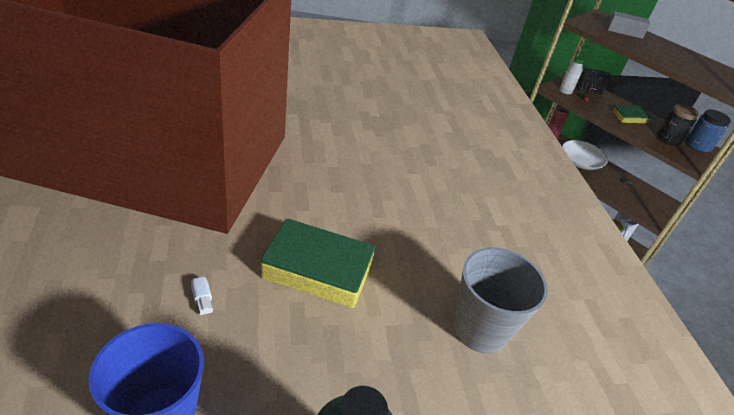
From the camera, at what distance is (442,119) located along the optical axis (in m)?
0.85

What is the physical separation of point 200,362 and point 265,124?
32.3 cm

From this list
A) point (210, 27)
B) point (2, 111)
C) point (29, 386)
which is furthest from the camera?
point (210, 27)

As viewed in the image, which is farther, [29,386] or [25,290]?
[25,290]

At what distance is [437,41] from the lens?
41.37 inches

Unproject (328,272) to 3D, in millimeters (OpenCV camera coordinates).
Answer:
(-39, 65, 545)

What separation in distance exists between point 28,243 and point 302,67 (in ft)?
1.64

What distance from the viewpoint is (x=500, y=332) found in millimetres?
502

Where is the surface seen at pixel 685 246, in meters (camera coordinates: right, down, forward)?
(1.243, 0.153, 2.120)

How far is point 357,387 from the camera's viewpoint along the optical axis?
350mm

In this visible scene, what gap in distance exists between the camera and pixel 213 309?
0.53 meters

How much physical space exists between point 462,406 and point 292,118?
47.2cm

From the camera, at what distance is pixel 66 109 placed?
21.13 inches

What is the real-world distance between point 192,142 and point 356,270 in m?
0.20

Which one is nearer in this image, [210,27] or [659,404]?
[659,404]

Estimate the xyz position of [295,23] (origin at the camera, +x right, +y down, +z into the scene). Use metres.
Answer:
(-0.134, -0.346, 1.022)

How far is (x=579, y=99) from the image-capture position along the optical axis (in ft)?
6.06

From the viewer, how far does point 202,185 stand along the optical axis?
1.856 ft

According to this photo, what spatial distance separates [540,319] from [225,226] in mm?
355

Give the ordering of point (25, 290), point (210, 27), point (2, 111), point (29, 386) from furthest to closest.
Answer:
point (210, 27) → point (2, 111) → point (25, 290) → point (29, 386)

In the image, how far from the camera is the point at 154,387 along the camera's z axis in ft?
1.50

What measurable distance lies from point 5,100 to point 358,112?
45.0 centimetres
